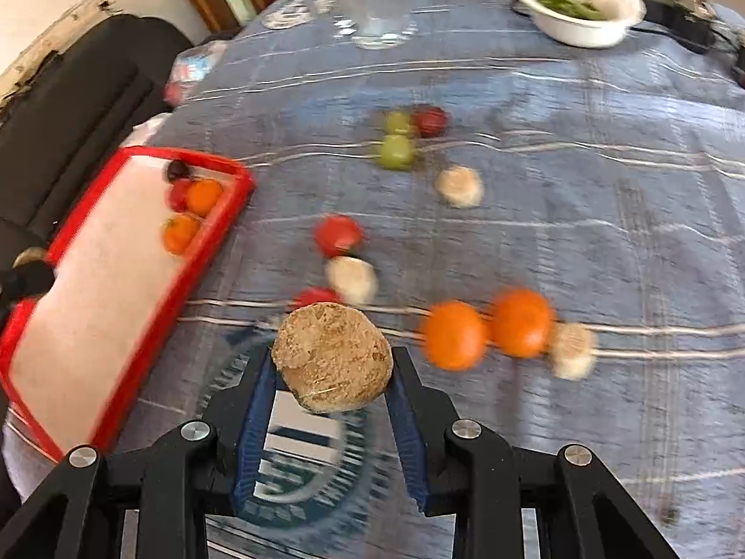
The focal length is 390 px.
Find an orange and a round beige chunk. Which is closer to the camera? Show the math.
Orange: at (457, 334), depth ≈ 18.2 cm
Round beige chunk: at (332, 357), depth ≈ 10.9 cm
Compare the depths: 10.9 < 18.2
Closer: round beige chunk
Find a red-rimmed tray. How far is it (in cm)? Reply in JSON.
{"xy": [75, 354], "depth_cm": 29.8}
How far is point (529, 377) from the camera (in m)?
0.18
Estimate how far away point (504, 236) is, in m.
0.23
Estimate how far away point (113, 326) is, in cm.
30.2
